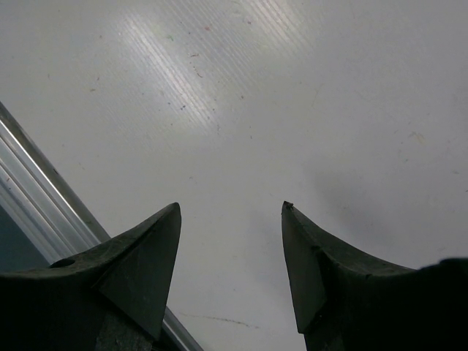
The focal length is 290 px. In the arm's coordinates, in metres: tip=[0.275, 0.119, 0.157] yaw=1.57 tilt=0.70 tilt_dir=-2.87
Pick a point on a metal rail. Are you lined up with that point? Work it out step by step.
Metal rail: pixel (44, 183)
Going straight down, the gripper lands at: (268, 162)
Offset right in the image ≈ -0.279 m
Offset up in the image ≈ -0.035 m
Image right, in the arm's axes = (cos(yaw), sin(yaw)) = (cos(1.57), sin(1.57)) = (0.001, 1.000)
Image up, in the arm's axes = (-sin(yaw), cos(yaw)) = (-1.000, 0.001)
Move = offset right × image right + offset up × image up = -0.279 × (0.001, 1.000) + (-0.035) × (-1.000, 0.001) = (0.035, -0.279) m
New position = tip + move = (0.275, 0.119) + (0.035, -0.279) = (0.310, -0.160) m
Distance to move = √(0.035² + (-0.279)²) = 0.281 m
Lined up (within 0.02 m)? 0.281 ≥ 0.02, so no
